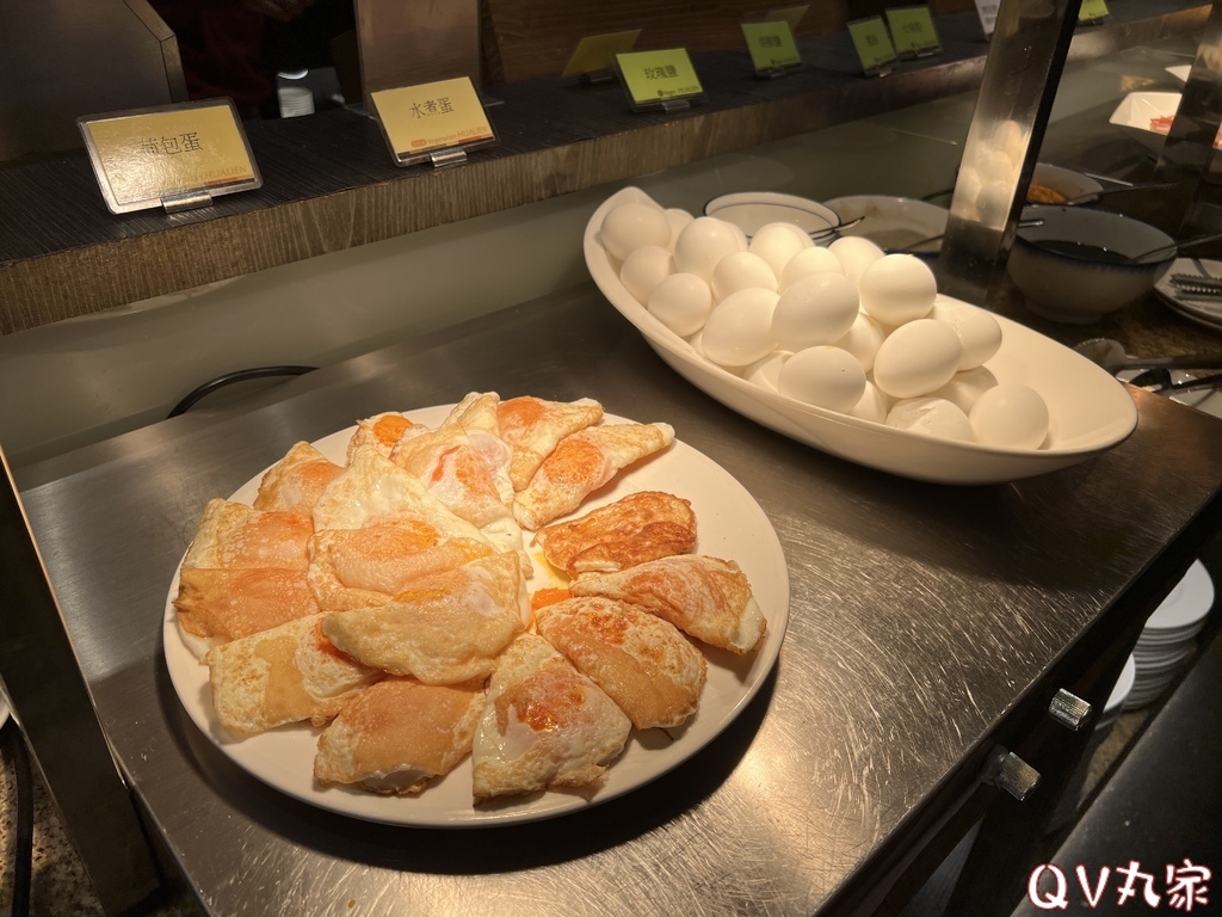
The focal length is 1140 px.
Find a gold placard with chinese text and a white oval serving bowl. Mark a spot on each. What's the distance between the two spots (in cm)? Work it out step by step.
Gold placard with chinese text: at (170, 153), depth ≈ 64.6 cm
White oval serving bowl: at (887, 447), depth ≈ 67.1 cm
Gap in the image plane ≈ 44.4 cm
Depth gap = 67.1 − 64.6 = 2.5 cm
Distance = √(gap in the image plane² + depth gap²) = √(44.4² + 2.5²) = 44.5 cm
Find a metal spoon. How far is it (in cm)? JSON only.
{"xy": [943, 234], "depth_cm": 94.1}
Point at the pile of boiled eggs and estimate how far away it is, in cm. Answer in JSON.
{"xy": [826, 322], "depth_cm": 68.5}
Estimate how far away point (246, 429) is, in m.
0.720
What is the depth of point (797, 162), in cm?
107.8
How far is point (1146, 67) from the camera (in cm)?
121.2
